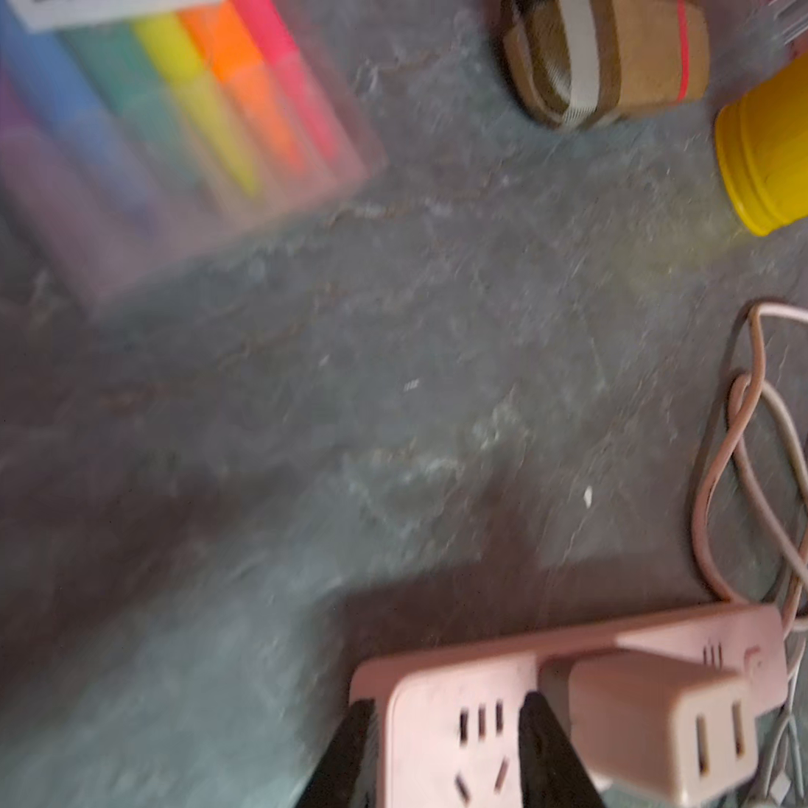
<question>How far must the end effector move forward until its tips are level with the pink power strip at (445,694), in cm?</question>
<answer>About 2.6cm.</answer>
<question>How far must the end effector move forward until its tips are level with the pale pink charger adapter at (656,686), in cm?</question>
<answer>About 2.3cm.</answer>
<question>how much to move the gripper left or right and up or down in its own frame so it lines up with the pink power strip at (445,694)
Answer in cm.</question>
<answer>Left: 0.1cm and down: 2.8cm.</answer>
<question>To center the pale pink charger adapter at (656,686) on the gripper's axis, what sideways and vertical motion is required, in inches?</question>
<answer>Right: 2.1in and down: 0.8in.</answer>
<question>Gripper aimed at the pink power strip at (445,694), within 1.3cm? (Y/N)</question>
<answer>N.</answer>
